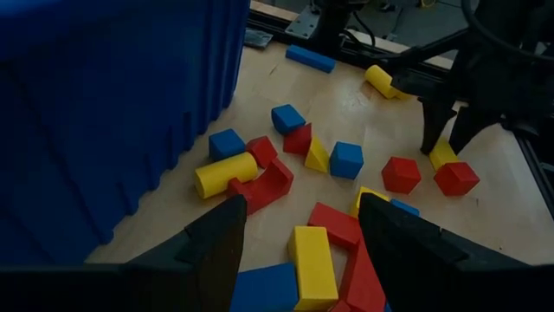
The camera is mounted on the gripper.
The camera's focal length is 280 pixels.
the red block @ (456, 178) broader than 2 centimetres
(yes/no)

Yes

